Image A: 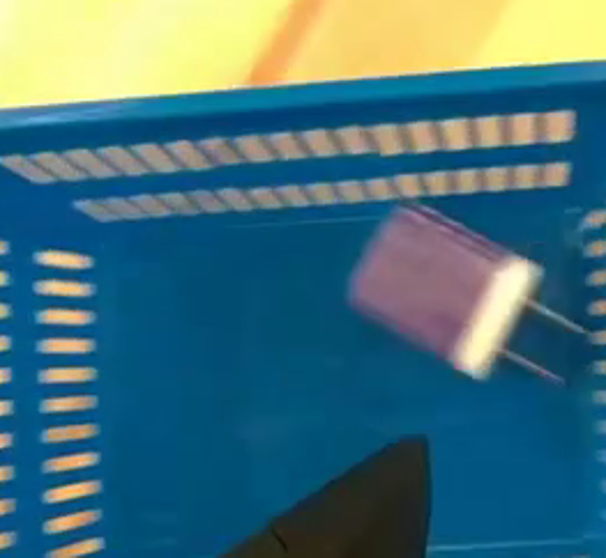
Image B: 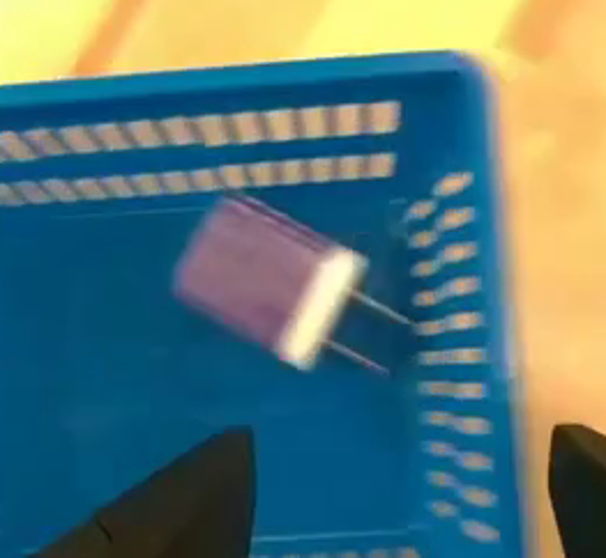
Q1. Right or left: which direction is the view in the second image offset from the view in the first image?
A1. Right.

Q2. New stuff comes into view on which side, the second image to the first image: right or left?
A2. Left.

